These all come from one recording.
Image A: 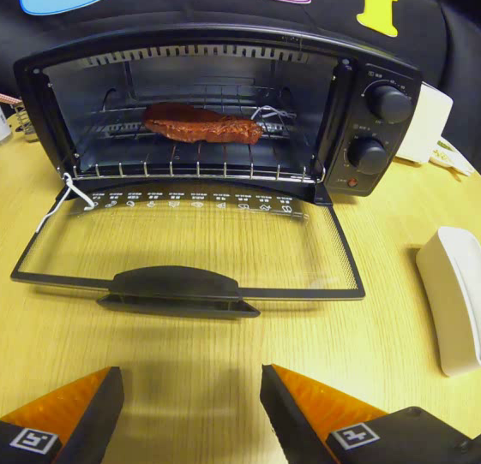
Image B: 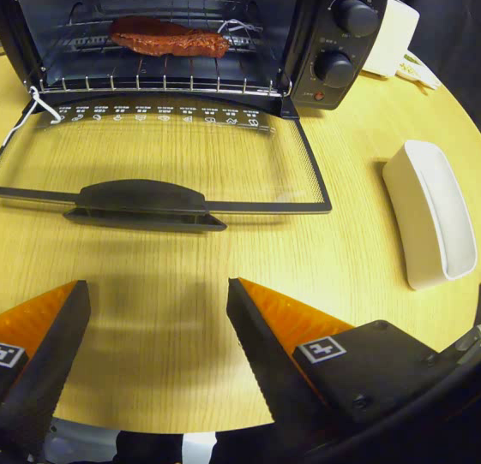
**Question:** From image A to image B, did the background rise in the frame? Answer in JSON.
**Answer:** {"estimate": "yes"}

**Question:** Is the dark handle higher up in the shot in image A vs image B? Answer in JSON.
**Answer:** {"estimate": "no"}

